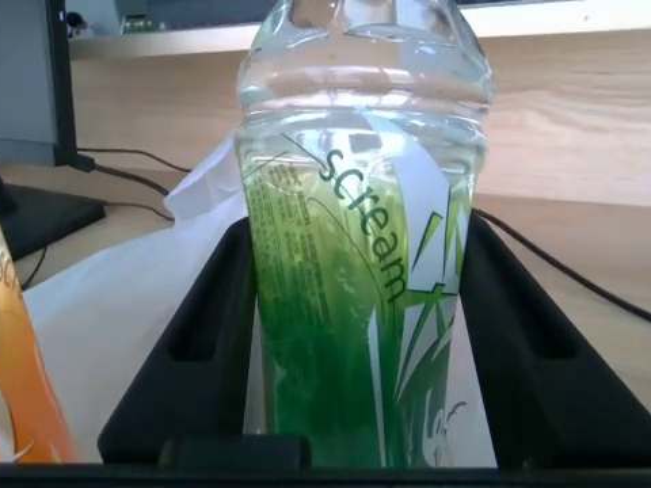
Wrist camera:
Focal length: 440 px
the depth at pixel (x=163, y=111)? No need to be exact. 53 centimetres
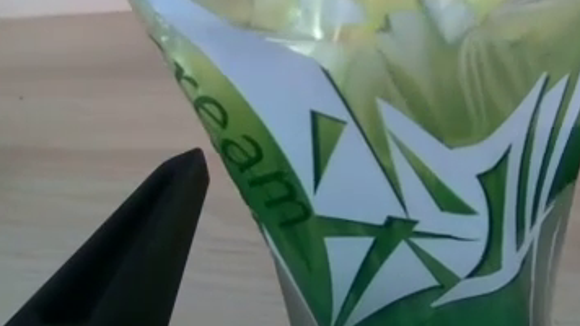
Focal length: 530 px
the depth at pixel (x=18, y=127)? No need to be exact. 37 centimetres
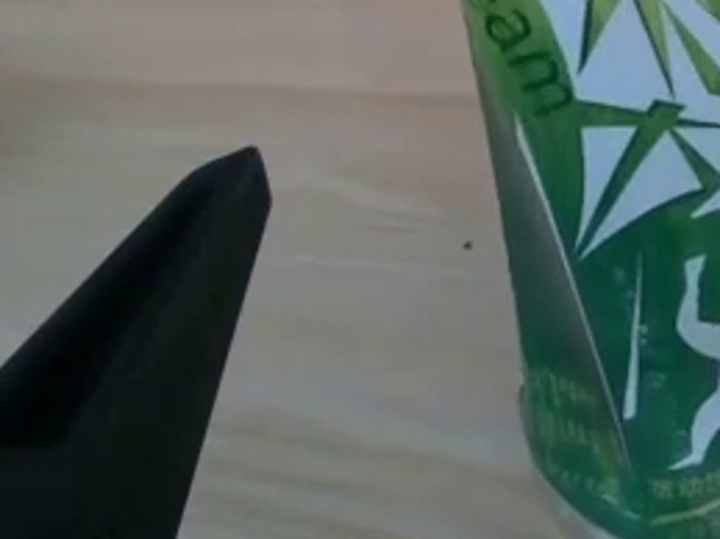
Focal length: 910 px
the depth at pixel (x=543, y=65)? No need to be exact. 11 centimetres
